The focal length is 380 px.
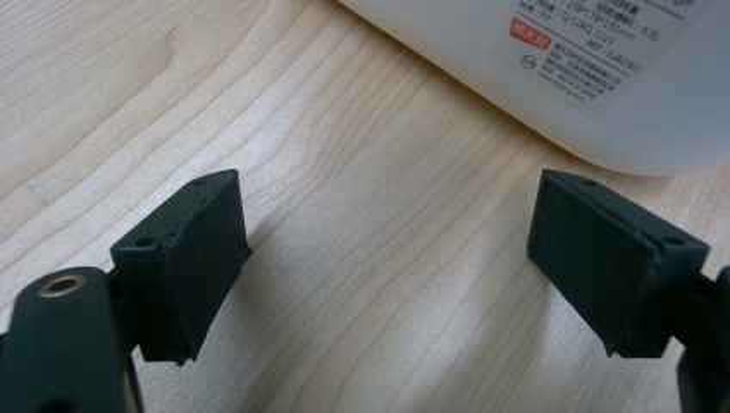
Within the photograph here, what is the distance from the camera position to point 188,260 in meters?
0.069

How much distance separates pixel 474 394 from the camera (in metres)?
0.093

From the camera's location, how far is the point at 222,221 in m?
0.085

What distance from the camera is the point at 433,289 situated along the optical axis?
0.339 ft

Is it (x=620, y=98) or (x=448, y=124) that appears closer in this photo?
(x=620, y=98)

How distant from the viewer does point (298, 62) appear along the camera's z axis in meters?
0.134

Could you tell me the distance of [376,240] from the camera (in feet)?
0.356

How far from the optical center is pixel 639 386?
9.5 centimetres

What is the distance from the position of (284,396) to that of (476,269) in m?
0.061

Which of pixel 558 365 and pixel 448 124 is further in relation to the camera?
pixel 448 124

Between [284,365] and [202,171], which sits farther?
[202,171]

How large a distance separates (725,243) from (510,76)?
0.082 m

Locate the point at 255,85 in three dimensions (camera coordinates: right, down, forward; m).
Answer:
(-0.038, -0.042, 0.130)

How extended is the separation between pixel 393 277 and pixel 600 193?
2.14 inches

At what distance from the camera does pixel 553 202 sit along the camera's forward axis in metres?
0.089

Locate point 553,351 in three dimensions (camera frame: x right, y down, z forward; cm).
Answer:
(4.9, 3.8, 9.8)

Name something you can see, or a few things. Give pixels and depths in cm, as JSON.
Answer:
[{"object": "bin", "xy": [551, 69], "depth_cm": 9.0}]

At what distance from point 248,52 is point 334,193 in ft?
0.214
